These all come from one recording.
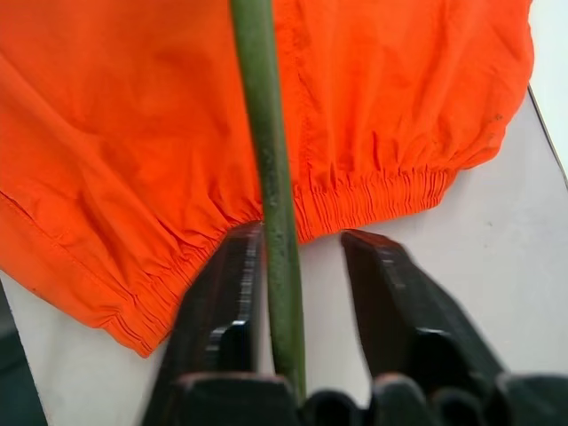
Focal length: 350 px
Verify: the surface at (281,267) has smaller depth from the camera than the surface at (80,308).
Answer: Yes.
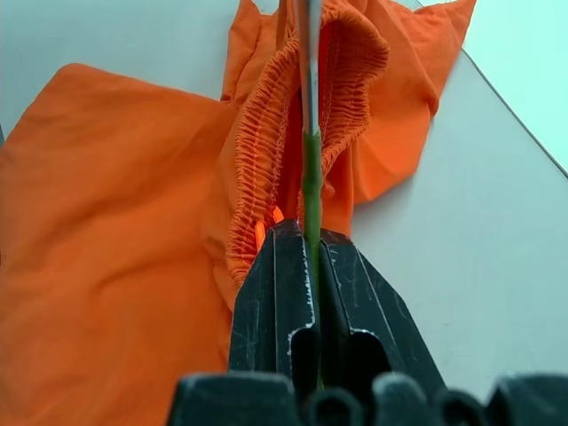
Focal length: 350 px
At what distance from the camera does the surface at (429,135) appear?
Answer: 26.1cm.
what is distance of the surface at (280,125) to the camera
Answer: 12.1cm.
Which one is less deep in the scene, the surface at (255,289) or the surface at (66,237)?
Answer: The surface at (255,289).
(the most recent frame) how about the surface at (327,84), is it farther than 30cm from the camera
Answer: No.
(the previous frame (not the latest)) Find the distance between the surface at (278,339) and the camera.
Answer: 8.0cm.
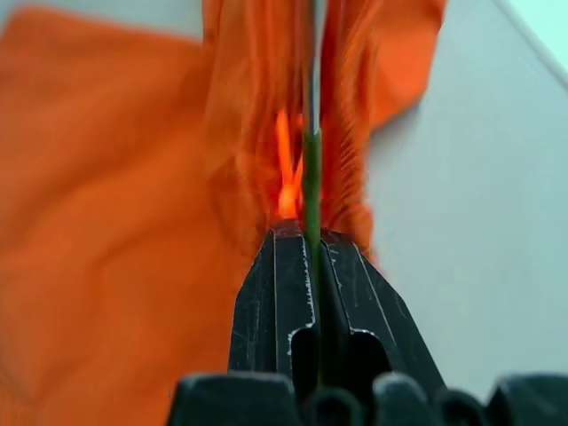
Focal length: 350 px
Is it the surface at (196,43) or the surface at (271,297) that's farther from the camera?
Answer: The surface at (196,43).
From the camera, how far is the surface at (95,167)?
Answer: 20.9cm.
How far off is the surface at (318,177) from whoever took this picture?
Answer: 9.5cm.
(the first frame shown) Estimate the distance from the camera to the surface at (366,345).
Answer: 7.7cm.
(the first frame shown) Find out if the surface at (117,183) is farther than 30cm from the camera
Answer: No.
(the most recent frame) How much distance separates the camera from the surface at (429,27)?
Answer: 24.0cm.
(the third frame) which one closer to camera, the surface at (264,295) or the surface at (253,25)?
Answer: The surface at (264,295).
